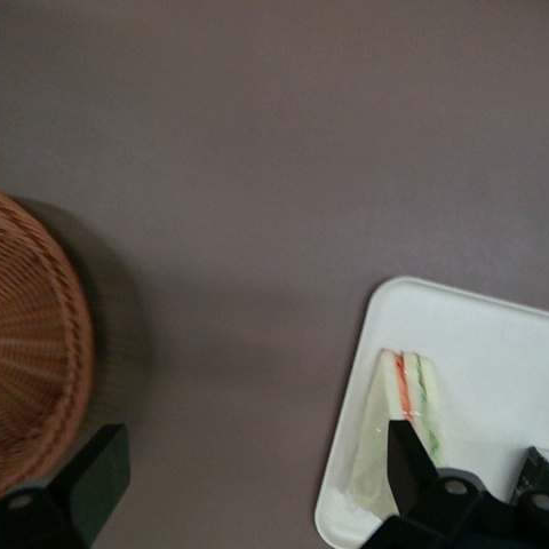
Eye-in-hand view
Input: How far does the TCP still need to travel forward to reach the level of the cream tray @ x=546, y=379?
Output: About 24 centimetres, forward only.
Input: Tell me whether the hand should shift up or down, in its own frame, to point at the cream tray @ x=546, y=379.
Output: For pointing at the cream tray @ x=546, y=379, the required vertical shift in the tool frame is down.
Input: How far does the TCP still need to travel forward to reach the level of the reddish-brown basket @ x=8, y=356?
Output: About 23 centimetres, forward only.
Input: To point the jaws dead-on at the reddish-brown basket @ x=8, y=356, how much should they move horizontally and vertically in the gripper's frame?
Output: The gripper should go 27 centimetres left and 6 centimetres down.
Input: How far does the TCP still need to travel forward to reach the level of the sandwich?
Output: About 23 centimetres, forward only.
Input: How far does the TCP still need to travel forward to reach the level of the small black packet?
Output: About 20 centimetres, forward only.
